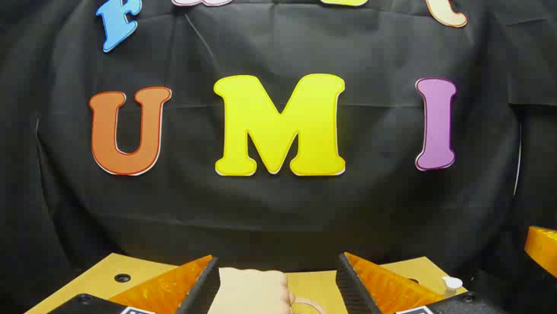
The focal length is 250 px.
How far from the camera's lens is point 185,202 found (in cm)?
62.0

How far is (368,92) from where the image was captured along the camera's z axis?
1.951ft

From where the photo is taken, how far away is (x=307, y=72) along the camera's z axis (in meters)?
0.595

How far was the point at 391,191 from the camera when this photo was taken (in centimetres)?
63.1

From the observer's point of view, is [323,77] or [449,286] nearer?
[449,286]

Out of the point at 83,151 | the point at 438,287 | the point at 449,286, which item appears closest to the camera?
the point at 449,286

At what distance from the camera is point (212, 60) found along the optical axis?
59.7 cm

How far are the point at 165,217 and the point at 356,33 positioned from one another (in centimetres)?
81.3

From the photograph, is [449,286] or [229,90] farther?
[229,90]

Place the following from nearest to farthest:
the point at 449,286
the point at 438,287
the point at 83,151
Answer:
1. the point at 449,286
2. the point at 438,287
3. the point at 83,151

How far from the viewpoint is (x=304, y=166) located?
60.5cm

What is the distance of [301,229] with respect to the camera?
2.074 feet

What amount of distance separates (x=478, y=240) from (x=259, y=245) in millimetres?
782

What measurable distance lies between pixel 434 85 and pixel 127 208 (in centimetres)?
101.8

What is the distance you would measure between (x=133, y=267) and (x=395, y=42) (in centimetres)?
112.8

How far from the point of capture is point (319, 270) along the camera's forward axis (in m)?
0.662

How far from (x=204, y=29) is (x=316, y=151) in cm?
51.4

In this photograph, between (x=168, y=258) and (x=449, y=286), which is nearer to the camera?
(x=449, y=286)

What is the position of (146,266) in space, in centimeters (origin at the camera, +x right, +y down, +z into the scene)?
(-41.9, 39.2, 61.2)

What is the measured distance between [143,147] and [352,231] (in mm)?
651

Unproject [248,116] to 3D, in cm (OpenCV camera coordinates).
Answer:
(-7.7, -11.6, 60.0)

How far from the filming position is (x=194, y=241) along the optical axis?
0.635 m

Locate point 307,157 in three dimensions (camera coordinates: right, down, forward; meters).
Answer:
(0.074, 0.002, 0.604)
